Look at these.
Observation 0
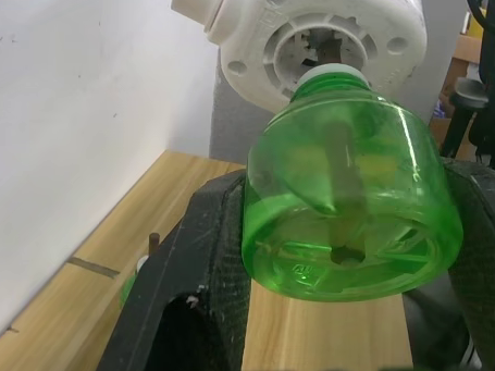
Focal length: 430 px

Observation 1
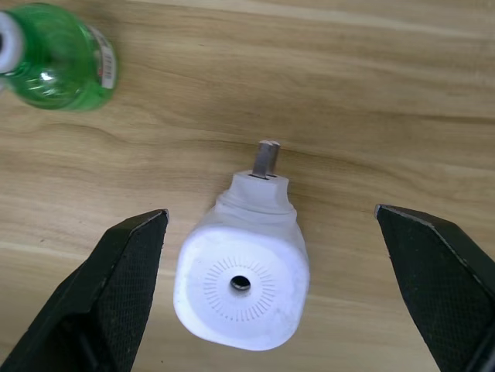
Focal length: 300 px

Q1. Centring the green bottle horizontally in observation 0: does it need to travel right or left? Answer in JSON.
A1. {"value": "left"}

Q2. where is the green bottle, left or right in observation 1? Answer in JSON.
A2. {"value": "left"}

